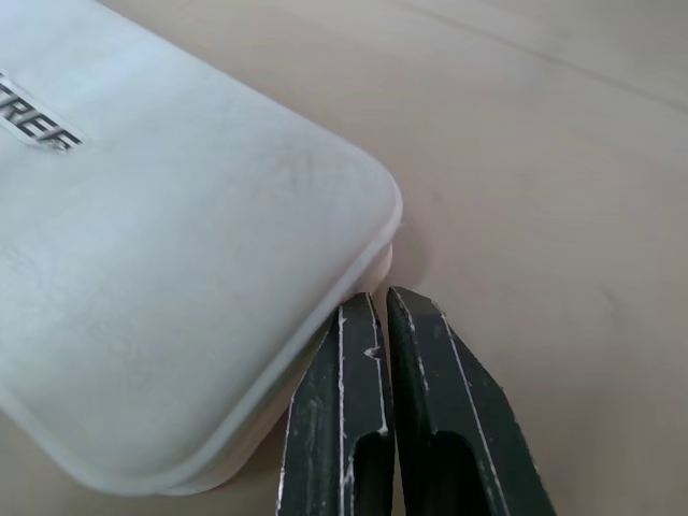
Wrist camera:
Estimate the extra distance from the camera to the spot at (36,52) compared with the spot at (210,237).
Measured from the camera, the spot at (36,52) sits behind the spot at (210,237) by 3.5 centimeters.
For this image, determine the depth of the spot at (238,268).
Along the camera's viewing axis, the spot at (238,268) is 8.7 centimeters out.
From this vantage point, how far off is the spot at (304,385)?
By my estimate, the spot at (304,385) is 6.5 centimeters from the camera.
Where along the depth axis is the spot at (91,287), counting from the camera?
The camera sees the spot at (91,287) at a depth of 8.5 centimeters.
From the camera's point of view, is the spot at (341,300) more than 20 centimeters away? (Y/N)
N
